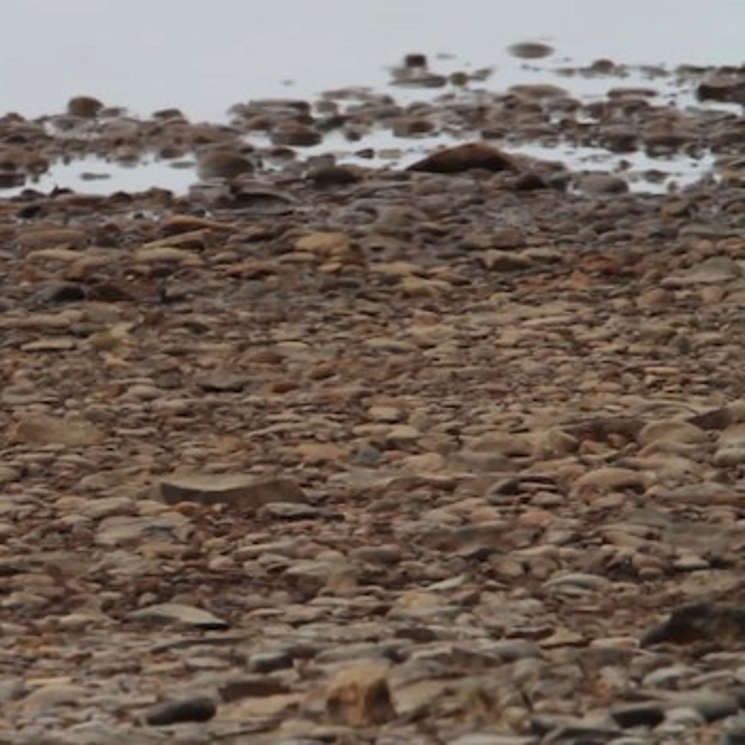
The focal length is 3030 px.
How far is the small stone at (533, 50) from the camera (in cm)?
2540.6
